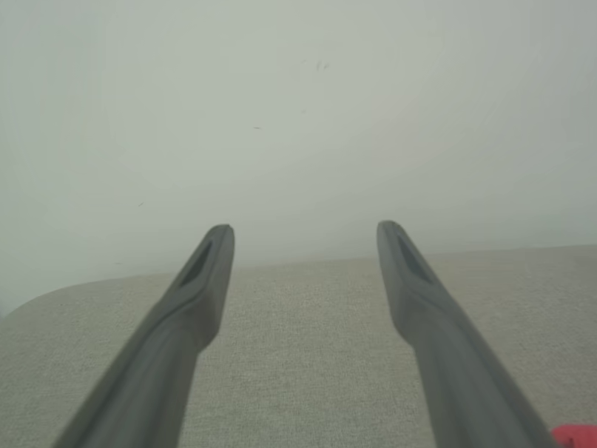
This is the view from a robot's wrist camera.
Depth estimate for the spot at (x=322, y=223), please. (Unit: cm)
That's 66.3cm.
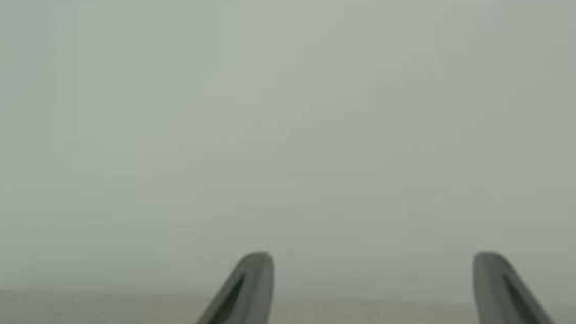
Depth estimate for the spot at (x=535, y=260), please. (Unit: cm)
That's 56.2cm.
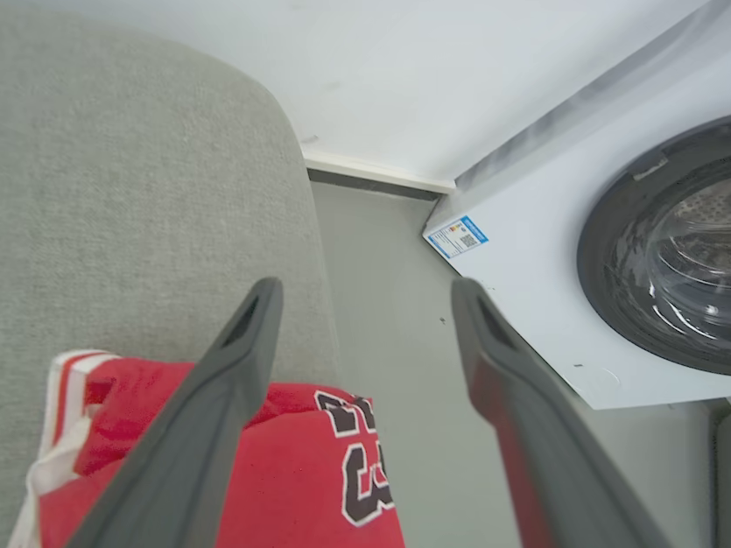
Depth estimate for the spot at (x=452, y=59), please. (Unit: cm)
That's 60.7cm.
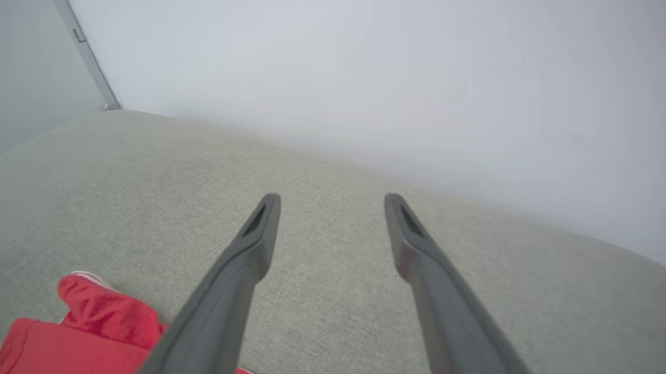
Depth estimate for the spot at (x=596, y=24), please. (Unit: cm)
That's 33.7cm.
